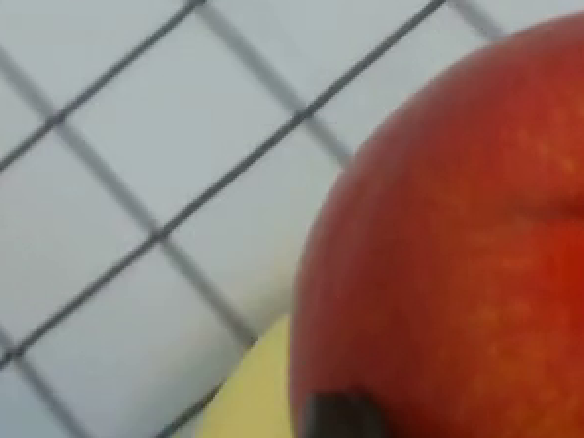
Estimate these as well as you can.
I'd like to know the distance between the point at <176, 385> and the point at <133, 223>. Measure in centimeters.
It comes to 4.2cm.

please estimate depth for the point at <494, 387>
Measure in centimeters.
Around 9.4cm.

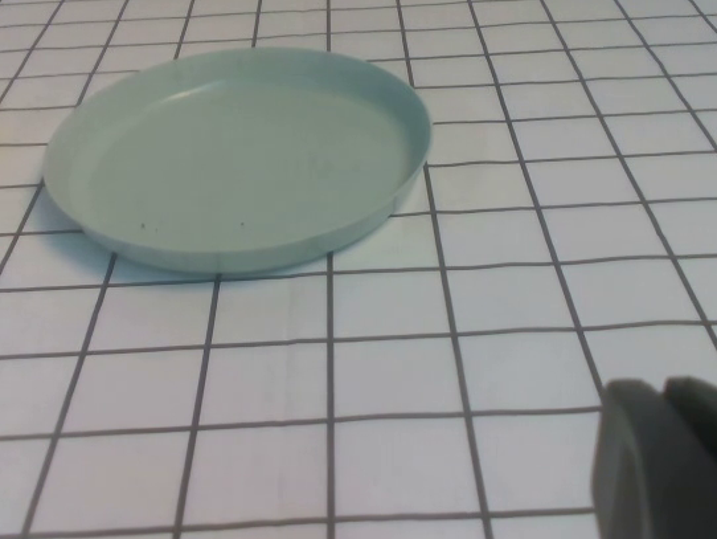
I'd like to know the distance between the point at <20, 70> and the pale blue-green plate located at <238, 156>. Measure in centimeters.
It comes to 18.4cm.

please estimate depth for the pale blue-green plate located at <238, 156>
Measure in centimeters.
Around 42.9cm.

